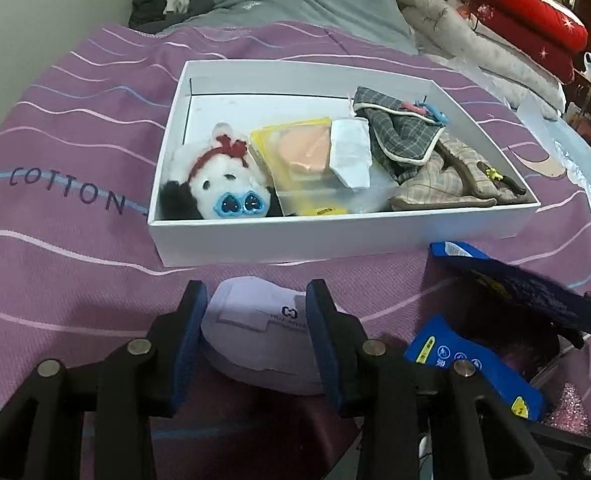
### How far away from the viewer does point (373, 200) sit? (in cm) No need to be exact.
Estimated at 16 cm.

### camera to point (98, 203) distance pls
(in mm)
Depth: 145 mm.

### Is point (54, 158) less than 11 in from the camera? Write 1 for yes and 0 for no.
1

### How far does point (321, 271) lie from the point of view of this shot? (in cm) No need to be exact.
It's roughly 16 cm from the lens.

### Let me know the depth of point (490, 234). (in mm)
Depth: 185 mm.

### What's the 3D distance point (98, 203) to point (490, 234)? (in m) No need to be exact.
Somewhere around 0.25 m.

